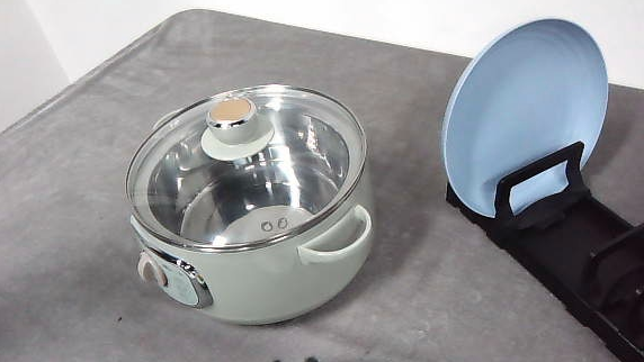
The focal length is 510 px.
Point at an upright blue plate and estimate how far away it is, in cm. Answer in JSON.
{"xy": [526, 99], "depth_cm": 52.9}
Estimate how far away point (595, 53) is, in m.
0.51
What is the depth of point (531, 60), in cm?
50.8
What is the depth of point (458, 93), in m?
0.48
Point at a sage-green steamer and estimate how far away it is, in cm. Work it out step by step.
Pixel: (274, 291)
Edges: (129, 219), (369, 193)
Apparent size = sqrt((369 - 129)**2 + (219 - 193)**2) = 241 px
Actual size ~ 23.0 cm
Depth = focal length * actual size / apparent size = 510 * 23.0 / 241 = 48.7 cm
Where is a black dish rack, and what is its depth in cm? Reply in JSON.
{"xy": [577, 245], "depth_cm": 53.1}
